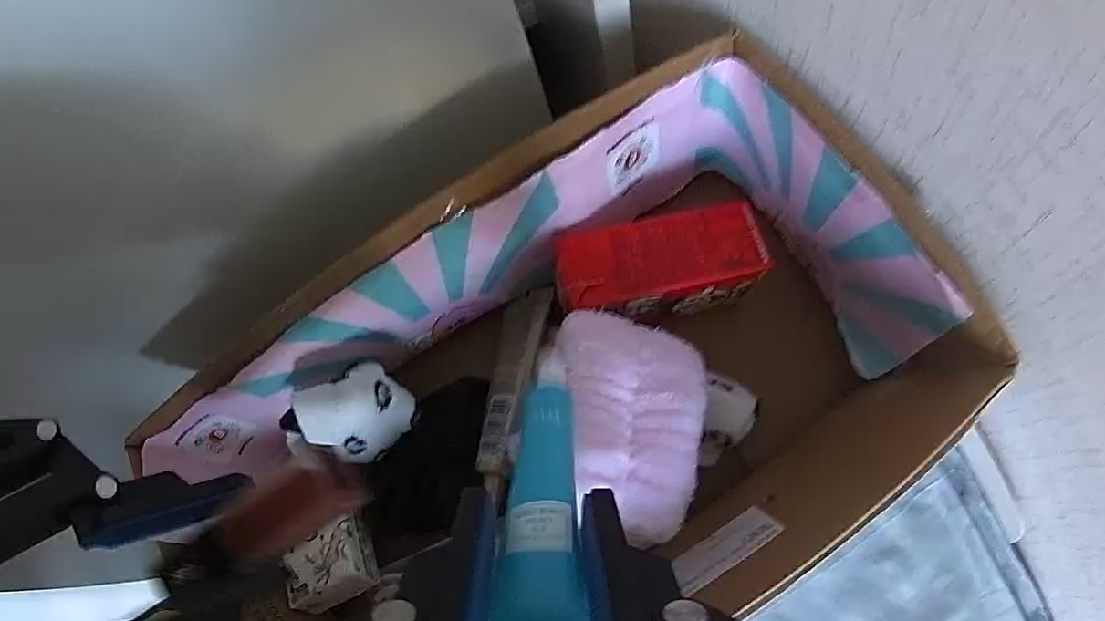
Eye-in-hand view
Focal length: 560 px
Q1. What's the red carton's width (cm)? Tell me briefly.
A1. Best guess: 4.3 cm.

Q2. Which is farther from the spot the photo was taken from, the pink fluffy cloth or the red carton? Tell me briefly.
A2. The red carton is further away.

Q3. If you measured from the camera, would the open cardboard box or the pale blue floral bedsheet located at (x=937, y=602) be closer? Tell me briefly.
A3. The open cardboard box is the nearer one.

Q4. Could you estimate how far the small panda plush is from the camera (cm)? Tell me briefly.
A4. It's about 22.8 cm away.

